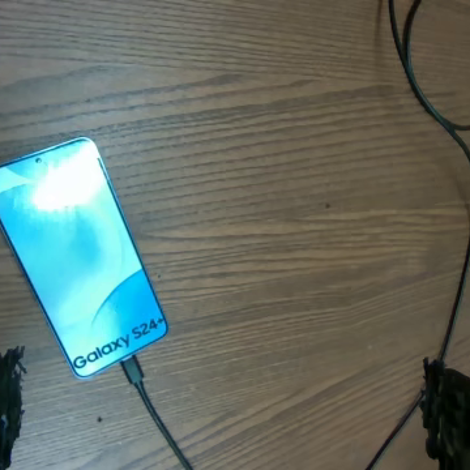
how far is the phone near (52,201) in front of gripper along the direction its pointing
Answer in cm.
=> 19.1
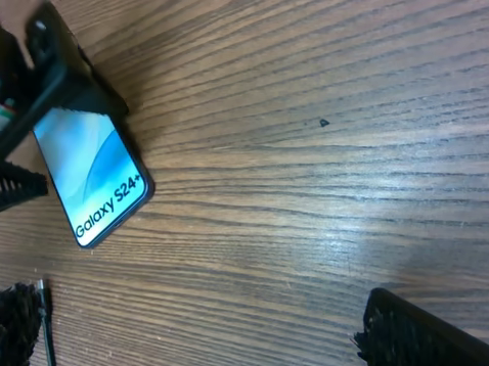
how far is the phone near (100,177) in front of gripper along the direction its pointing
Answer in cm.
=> 14.6
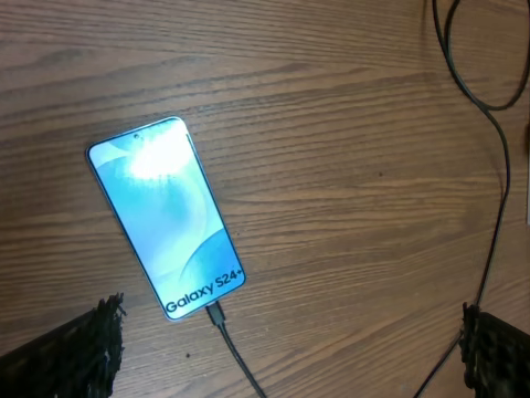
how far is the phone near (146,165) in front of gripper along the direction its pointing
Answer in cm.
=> 19.2
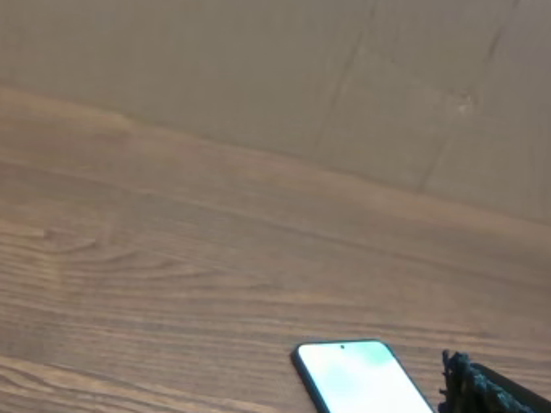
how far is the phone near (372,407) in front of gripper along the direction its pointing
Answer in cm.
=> 16.0
